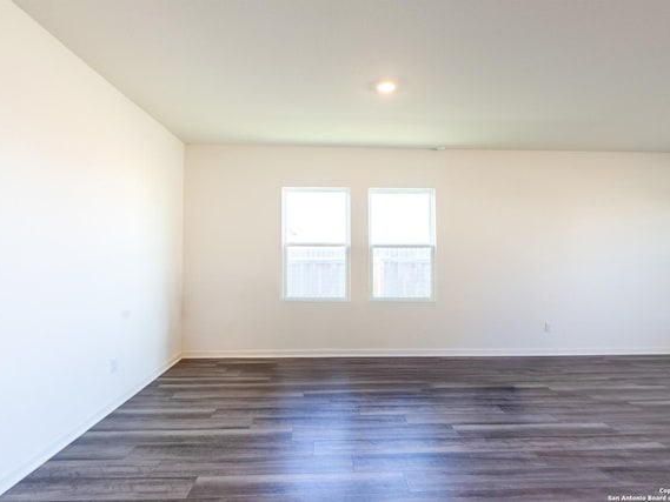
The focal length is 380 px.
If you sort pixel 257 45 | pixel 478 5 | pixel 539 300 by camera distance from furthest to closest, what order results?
1. pixel 539 300
2. pixel 257 45
3. pixel 478 5

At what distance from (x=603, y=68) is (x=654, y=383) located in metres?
3.04

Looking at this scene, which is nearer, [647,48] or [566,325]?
[647,48]

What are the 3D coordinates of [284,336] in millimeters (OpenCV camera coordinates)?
(-619, 1049, 4663)

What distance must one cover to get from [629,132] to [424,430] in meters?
3.78

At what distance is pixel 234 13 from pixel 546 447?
10.6 feet

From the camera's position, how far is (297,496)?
197 centimetres

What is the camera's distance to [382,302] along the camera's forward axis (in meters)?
4.73

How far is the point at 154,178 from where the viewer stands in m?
3.81

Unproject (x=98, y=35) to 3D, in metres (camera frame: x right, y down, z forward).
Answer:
(-1.43, -1.30, 2.30)

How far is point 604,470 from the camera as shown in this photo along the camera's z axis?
2223 millimetres

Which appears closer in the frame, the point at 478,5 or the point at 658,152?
the point at 478,5

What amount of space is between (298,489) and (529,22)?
285cm

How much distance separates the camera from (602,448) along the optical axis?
2479mm

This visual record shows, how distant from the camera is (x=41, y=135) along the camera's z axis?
2.23 metres

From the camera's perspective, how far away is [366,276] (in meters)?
4.73

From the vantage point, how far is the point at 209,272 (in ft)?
15.0

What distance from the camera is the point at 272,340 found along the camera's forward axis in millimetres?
4650

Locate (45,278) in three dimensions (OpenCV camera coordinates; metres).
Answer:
(-1.72, 0.16, 2.26)

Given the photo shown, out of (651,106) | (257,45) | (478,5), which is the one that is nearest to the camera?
(478,5)

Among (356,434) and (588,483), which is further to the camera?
(356,434)

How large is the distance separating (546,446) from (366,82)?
2.81 m

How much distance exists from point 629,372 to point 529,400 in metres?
1.69
